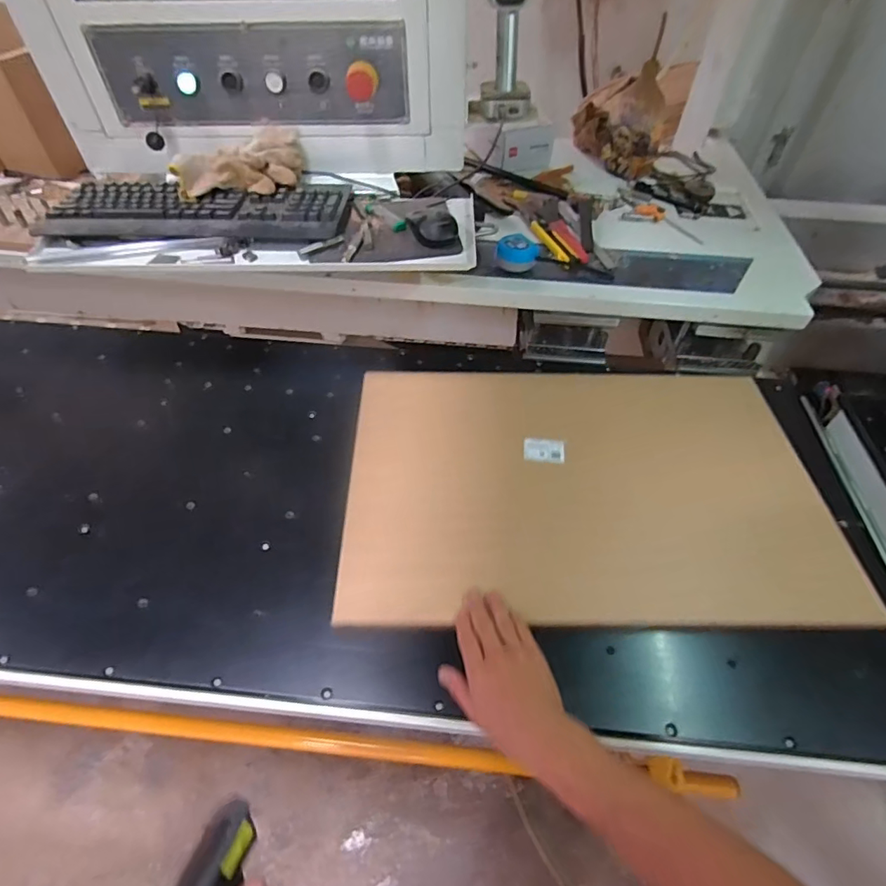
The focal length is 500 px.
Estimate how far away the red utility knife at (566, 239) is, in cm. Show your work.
Edges: (551, 221), (587, 263)
Actual span across the line of sight ≈ 9.9 cm
Apparent span = √((587 − 551)² + (263 − 221)²) = 55 px
Depth = focal length × actual span ÷ apparent span = 500 × 9.9 ÷ 55 = 90.0 cm
